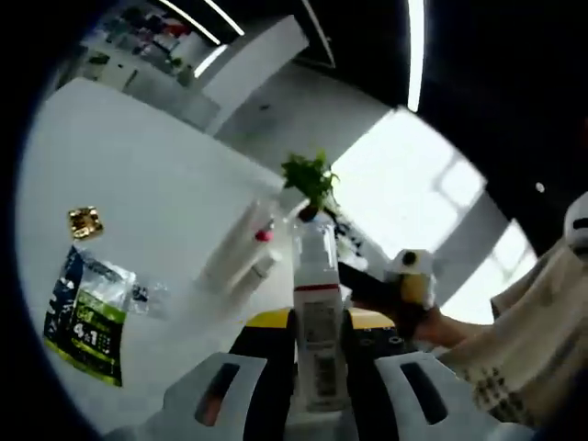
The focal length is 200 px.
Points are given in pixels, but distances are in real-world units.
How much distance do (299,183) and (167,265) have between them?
0.851 meters

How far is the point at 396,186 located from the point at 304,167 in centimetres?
161.7

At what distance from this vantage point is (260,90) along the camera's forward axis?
9.254 feet

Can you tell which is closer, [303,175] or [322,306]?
[322,306]

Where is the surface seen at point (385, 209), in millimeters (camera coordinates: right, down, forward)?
(889, -211, 2291)

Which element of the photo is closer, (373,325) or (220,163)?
(373,325)

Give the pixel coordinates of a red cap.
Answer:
(264,236)

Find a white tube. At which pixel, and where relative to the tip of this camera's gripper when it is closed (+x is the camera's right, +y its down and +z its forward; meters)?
(261,270), offset (-0.079, 0.020, 0.171)

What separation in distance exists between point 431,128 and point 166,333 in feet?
9.954

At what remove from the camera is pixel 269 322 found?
9.2 centimetres

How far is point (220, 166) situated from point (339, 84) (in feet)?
8.923

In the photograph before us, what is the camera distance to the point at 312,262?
0.375 ft

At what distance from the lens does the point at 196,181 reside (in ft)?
1.680

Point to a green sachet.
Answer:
(87,317)

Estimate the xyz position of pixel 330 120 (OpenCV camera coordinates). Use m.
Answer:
(0.244, -1.510, 2.510)

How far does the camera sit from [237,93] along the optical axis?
2.131 meters

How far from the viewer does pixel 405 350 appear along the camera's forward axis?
61mm

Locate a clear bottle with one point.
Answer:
[317,312]

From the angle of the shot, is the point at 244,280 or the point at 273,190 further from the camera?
the point at 273,190

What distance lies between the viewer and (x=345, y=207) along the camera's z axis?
8.029 feet

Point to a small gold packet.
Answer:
(84,221)

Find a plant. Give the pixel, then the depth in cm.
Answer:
[310, 179], 104.8 cm

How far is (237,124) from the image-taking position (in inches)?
115.41
